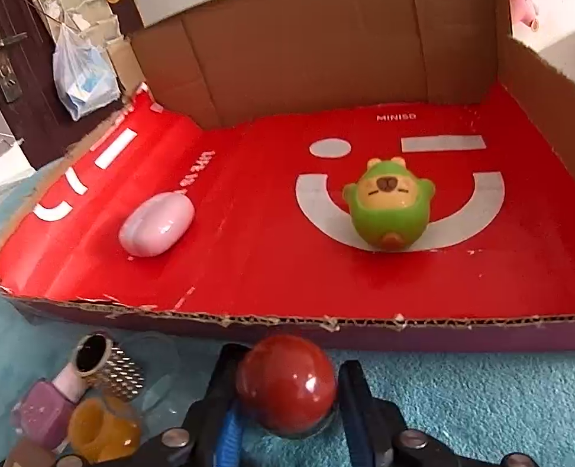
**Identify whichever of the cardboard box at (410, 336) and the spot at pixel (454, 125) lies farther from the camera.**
The spot at pixel (454, 125)

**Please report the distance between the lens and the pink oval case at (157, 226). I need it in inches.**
8.5 inches

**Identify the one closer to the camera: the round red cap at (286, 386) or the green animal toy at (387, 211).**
The round red cap

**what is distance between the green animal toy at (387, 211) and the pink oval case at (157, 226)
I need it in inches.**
5.4 inches

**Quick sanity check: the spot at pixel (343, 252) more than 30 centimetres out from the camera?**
No

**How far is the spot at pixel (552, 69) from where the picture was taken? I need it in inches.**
5.9 inches

